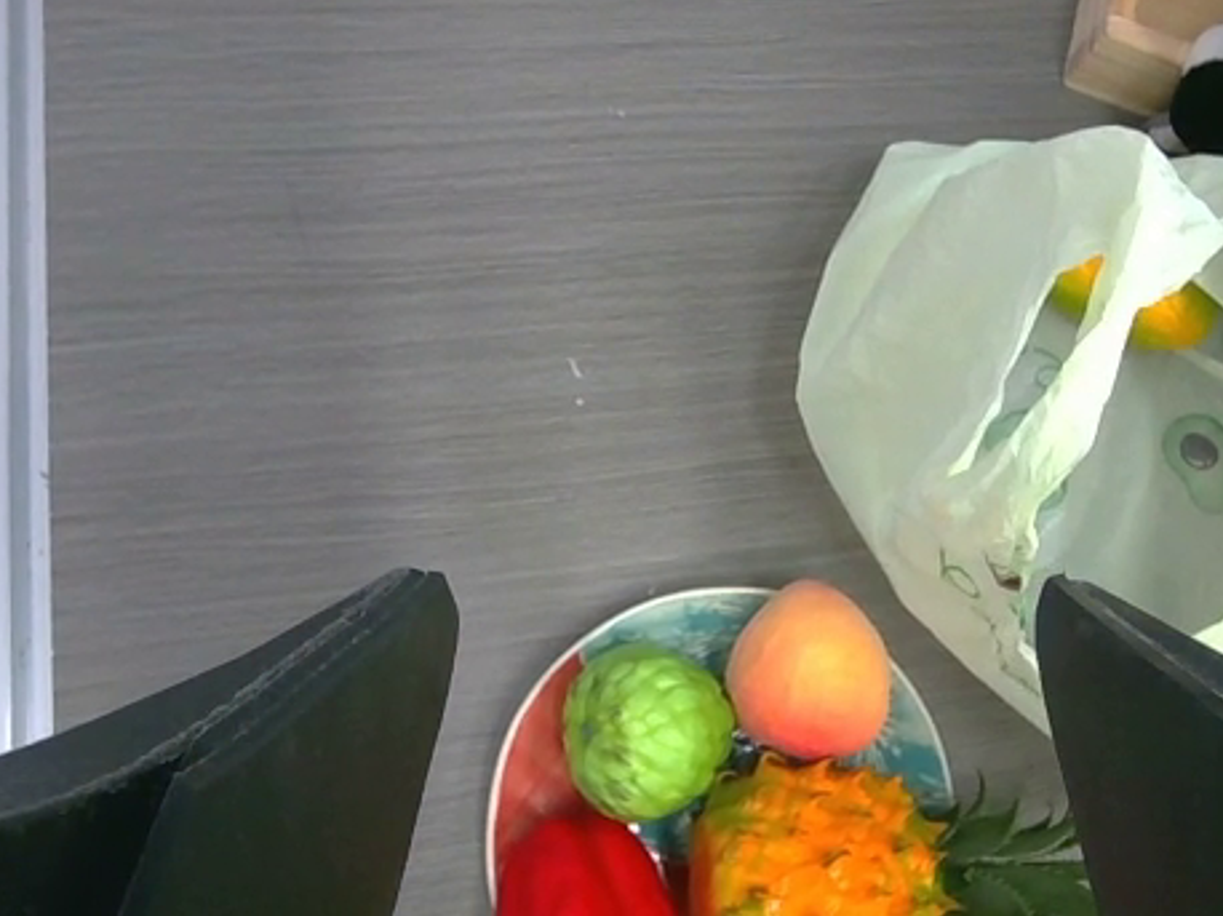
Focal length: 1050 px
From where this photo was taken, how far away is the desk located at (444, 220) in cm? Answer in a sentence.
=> The distance from the camera to the desk comes out to 53.6 cm.
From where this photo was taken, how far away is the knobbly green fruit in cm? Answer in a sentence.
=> The distance from the camera to the knobbly green fruit comes out to 42.4 cm.
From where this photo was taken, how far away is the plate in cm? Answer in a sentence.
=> The distance from the camera to the plate comes out to 46.9 cm.
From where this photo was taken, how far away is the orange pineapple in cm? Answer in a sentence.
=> The distance from the camera to the orange pineapple comes out to 40.2 cm.
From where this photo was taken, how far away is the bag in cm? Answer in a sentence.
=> The distance from the camera to the bag comes out to 58.7 cm.
